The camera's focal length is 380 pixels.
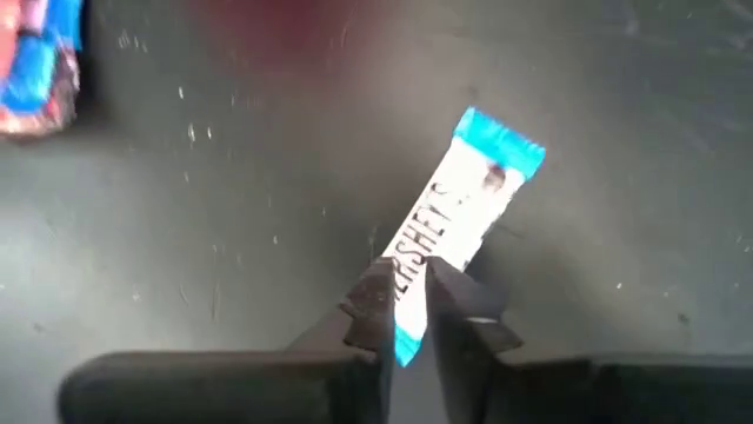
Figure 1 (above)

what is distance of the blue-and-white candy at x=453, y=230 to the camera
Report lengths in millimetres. 103 mm
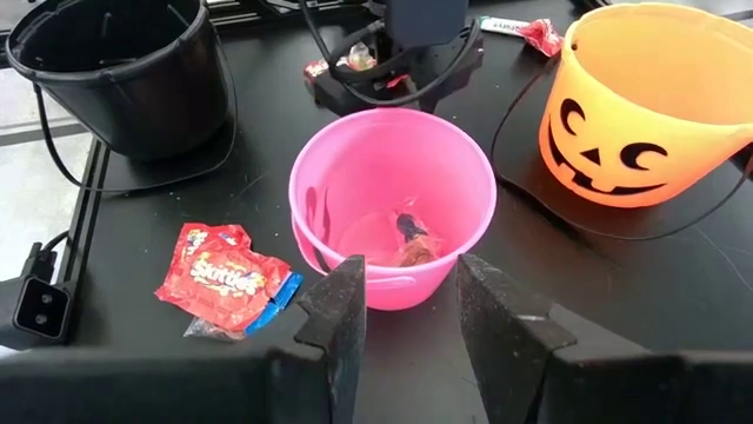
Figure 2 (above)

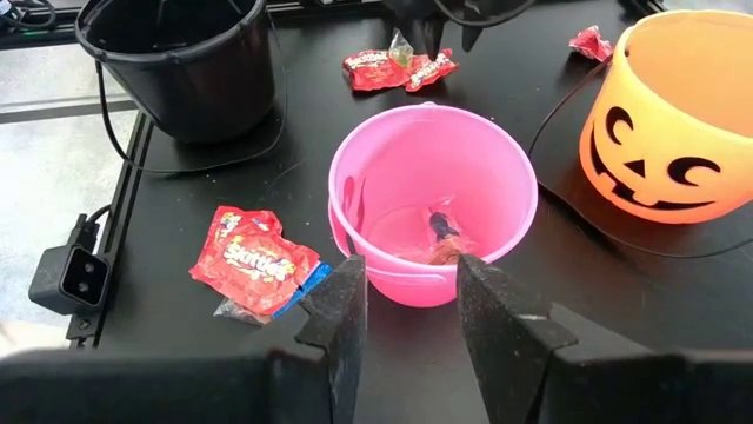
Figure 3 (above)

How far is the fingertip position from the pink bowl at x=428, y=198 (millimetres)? 267 mm
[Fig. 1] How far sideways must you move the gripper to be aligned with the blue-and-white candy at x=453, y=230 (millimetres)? right by 10 mm
